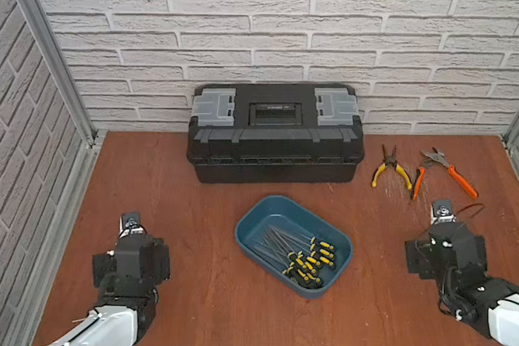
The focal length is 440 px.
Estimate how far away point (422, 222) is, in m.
1.05
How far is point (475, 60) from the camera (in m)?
1.09
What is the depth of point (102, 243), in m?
1.02
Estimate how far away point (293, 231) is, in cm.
102.7
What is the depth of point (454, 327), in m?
0.90
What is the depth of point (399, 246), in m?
1.02
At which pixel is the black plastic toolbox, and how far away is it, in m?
(238, 133), 0.994 m
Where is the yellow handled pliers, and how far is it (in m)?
(391, 160), 1.180 m
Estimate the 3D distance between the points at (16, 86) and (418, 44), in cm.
89.7
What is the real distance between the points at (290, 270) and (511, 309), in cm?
45.9
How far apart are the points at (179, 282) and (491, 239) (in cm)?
71.7
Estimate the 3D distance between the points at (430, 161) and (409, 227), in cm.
22.0
